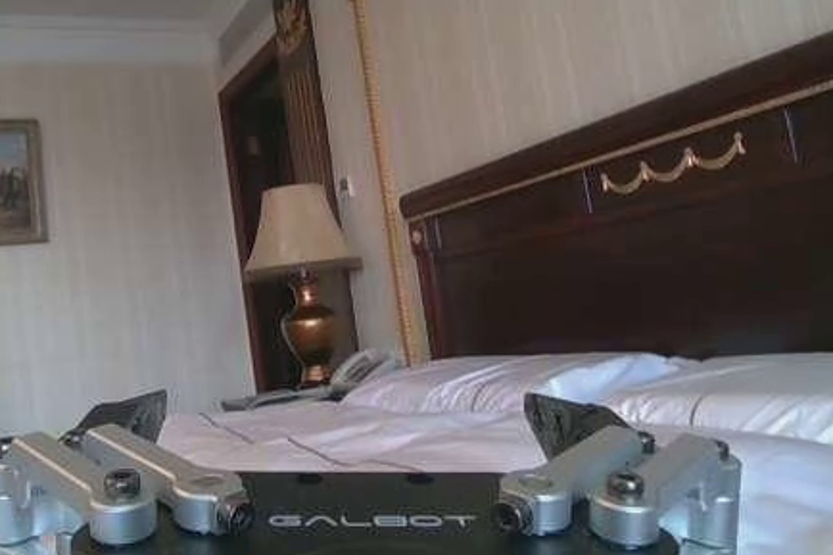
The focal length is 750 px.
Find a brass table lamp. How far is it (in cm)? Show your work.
Position in the image: (300, 242)
Endpoints: (265, 193), (335, 334)
Size in the image = sqrt((335 - 265)^2 + (334 - 193)^2) = 157 px
Real size: about 57.5 cm
Distance = focal length * real size / size in the image = 750 * 57.5 / 157 = 274.7 cm
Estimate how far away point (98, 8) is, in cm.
379.0
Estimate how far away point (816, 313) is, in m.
1.276
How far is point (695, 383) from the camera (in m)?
1.123
